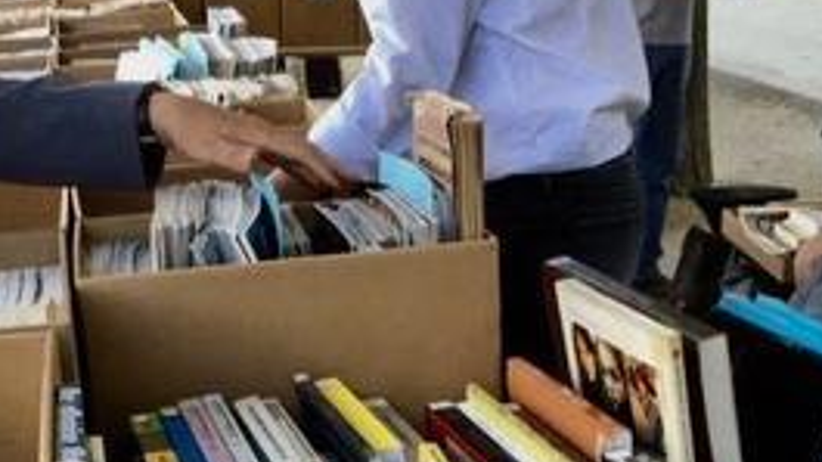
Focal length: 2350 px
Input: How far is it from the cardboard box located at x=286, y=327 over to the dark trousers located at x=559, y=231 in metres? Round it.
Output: Approx. 0.6 meters
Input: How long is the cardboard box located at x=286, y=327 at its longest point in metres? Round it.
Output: Approx. 0.4 meters
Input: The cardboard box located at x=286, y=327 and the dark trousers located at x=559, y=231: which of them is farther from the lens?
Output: The dark trousers
